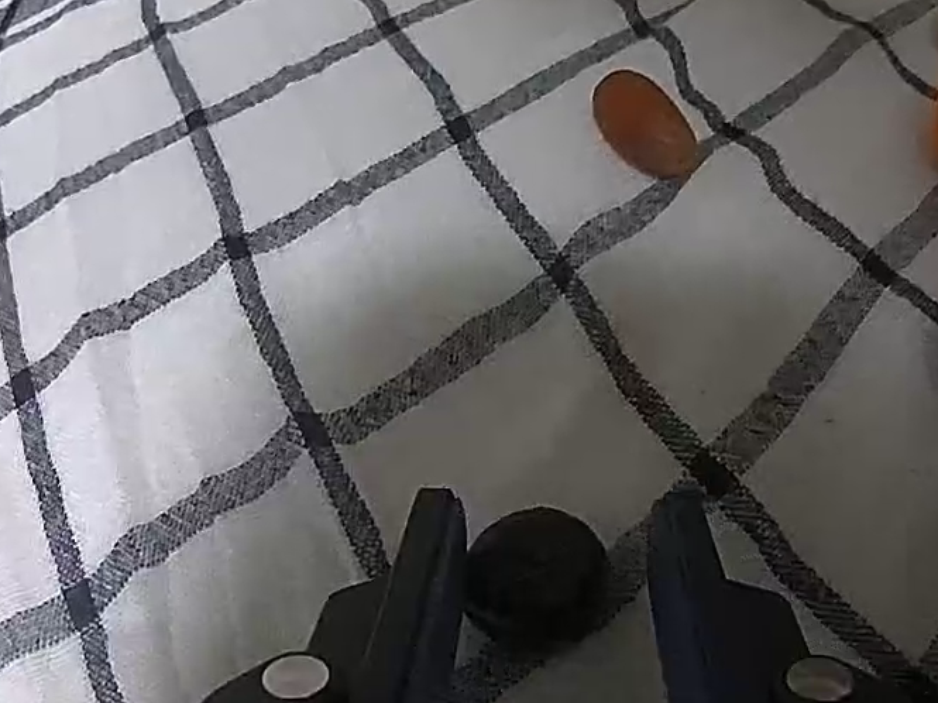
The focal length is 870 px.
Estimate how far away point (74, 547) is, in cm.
13.7
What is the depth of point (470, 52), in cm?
22.7
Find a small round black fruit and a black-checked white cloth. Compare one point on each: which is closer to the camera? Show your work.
Small round black fruit: pixel (538, 562), depth ≈ 12.5 cm
Black-checked white cloth: pixel (44, 314), depth ≈ 17.3 cm
Depths: 12.5 < 17.3
Answer: small round black fruit
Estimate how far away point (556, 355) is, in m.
0.162
